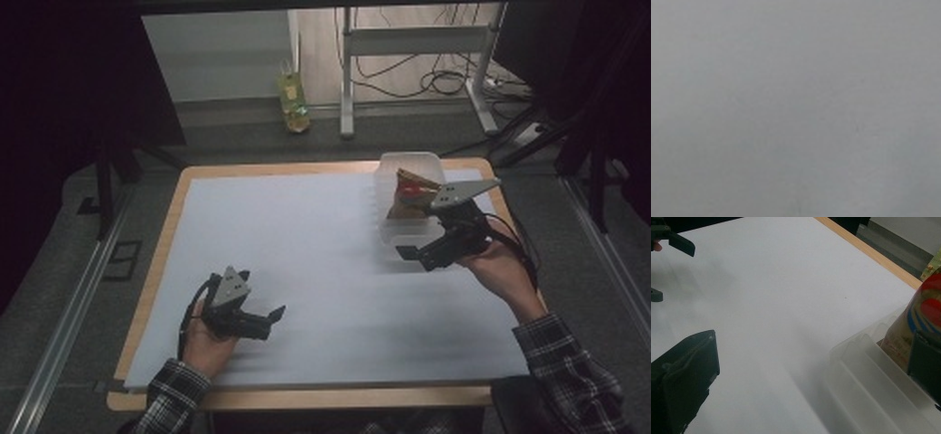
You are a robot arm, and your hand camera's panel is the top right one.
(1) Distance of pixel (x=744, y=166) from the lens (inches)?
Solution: 6.3 in
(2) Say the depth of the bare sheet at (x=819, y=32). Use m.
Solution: 0.207 m
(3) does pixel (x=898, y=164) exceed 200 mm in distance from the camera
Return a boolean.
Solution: false
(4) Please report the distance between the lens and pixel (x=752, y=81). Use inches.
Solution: 7.4 in
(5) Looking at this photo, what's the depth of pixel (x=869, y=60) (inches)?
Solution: 7.6 in
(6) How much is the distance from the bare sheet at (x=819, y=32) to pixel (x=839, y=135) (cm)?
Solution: 6.1 cm
